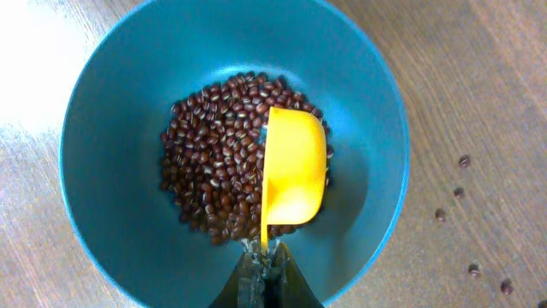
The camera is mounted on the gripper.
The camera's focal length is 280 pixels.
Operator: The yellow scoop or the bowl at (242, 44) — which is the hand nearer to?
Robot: The yellow scoop
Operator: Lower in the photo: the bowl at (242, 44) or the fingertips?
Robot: The fingertips
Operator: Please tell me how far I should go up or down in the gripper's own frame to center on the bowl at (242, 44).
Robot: Up 0.061 m
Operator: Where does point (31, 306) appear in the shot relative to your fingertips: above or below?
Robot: Below
